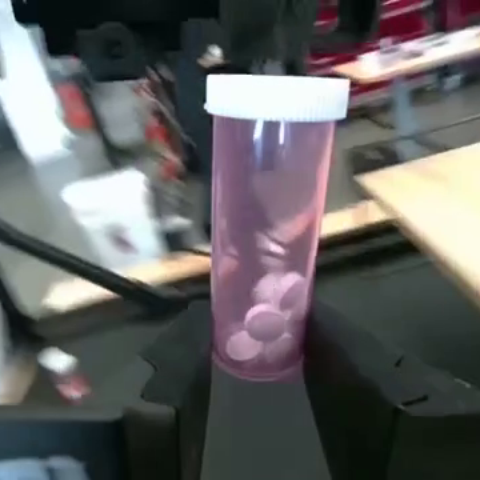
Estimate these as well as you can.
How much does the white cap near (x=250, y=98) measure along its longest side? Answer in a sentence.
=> It measures roughly 2.5 cm.
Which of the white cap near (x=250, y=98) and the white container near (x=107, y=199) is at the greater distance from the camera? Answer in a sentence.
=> The white container is the farther one.
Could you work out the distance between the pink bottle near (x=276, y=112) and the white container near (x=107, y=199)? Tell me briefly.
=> About 236.5 cm, straight-line.
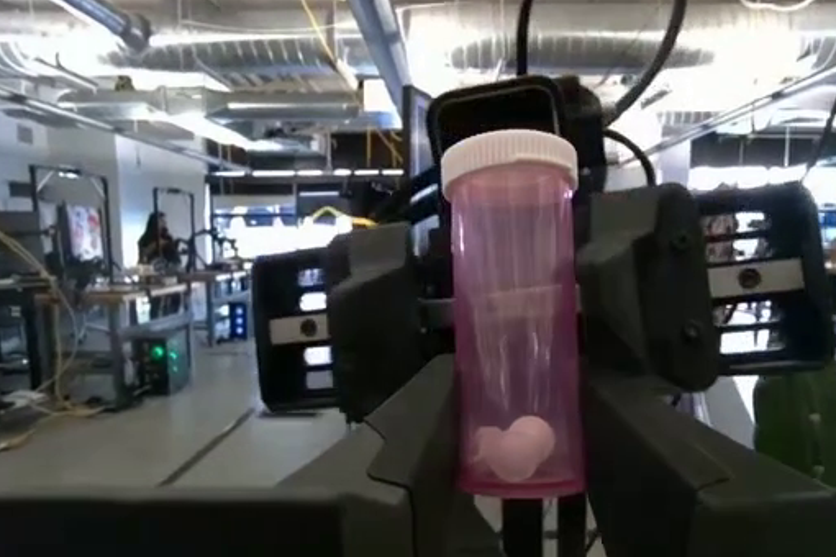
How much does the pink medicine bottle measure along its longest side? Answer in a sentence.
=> It measures roughly 6.6 cm.
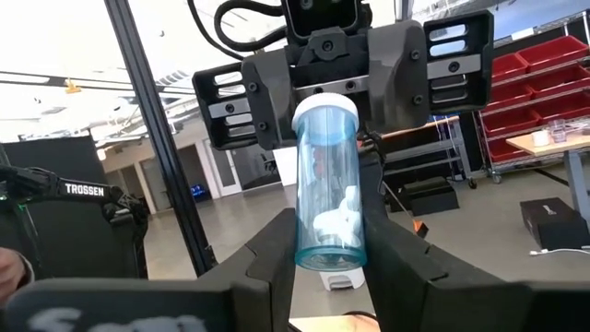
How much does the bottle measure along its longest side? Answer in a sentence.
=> It measures roughly 6.7 cm.
